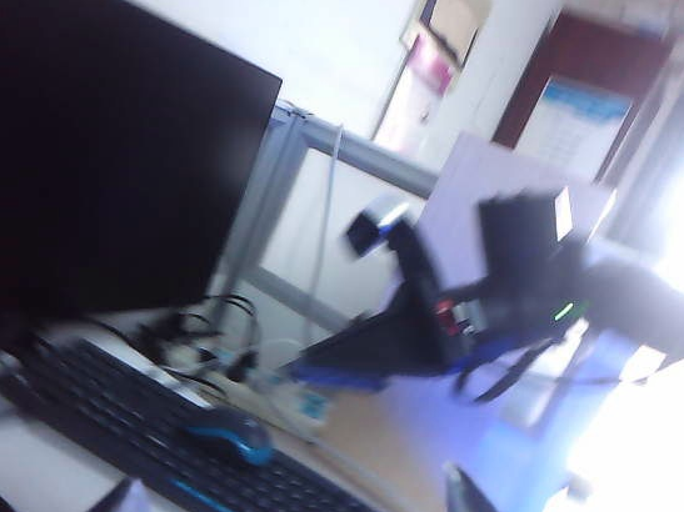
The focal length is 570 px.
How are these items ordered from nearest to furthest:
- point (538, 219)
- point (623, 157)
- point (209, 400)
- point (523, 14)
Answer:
point (538, 219) < point (209, 400) < point (523, 14) < point (623, 157)

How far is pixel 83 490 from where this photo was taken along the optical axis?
509 millimetres

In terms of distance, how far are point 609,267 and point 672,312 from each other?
0.050 metres

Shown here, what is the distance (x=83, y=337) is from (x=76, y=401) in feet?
0.453

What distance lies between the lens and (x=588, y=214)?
2.143ft

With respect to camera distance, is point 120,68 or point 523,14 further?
point 523,14

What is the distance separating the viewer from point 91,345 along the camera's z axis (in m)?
0.676

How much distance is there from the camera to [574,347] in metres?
0.730

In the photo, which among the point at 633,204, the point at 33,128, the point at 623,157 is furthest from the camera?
the point at 633,204

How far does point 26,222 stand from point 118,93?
142 millimetres

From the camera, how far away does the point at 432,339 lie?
342 mm

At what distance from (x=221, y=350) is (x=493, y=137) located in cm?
147.5

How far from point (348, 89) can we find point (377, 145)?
0.918 feet

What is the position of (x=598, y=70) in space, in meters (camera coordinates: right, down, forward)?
(0.853, -0.618, 1.891)

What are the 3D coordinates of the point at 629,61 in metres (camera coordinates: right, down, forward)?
(0.939, -0.635, 1.853)

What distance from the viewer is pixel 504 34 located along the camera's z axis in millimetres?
1662

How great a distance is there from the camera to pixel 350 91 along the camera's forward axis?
112.4 cm

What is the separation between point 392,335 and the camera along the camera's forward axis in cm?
34.6

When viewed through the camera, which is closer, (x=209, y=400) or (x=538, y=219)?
(x=538, y=219)

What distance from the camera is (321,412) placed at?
0.852 meters

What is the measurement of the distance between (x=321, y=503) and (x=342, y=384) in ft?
0.845

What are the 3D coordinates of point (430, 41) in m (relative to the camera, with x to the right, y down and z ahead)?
(0.204, -0.493, 1.309)

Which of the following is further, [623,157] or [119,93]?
[623,157]
